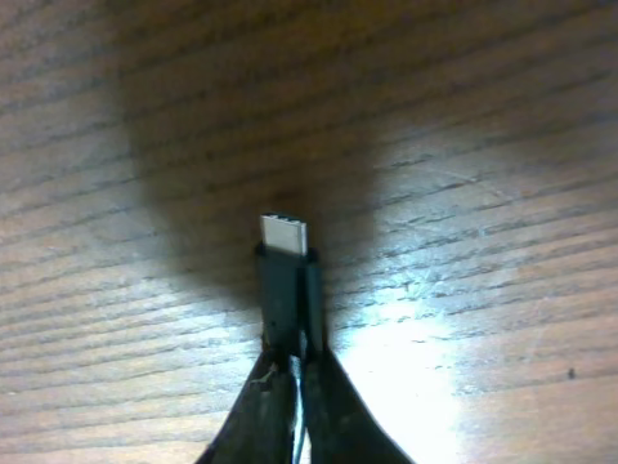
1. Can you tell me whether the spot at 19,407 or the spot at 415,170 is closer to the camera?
Should be the spot at 415,170.
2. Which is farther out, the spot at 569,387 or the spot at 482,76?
the spot at 569,387
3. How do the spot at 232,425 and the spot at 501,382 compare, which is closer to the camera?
The nearer one is the spot at 232,425.
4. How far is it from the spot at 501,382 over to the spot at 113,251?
It comes to 9.1 cm.
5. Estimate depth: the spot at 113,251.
About 7.9 cm from the camera.
